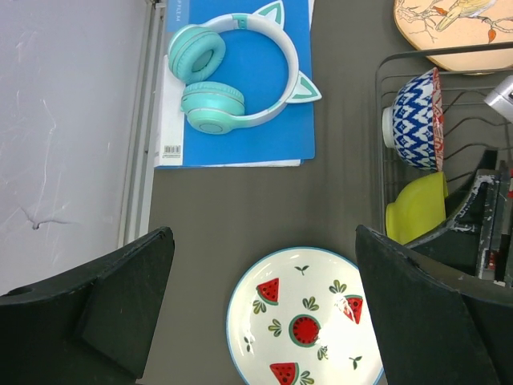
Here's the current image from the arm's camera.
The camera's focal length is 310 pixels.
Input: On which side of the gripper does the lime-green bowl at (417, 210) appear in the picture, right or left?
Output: Right.
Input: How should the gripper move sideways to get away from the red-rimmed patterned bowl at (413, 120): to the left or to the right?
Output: Left.
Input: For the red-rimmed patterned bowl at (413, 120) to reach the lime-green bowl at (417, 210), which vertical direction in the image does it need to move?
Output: Down.
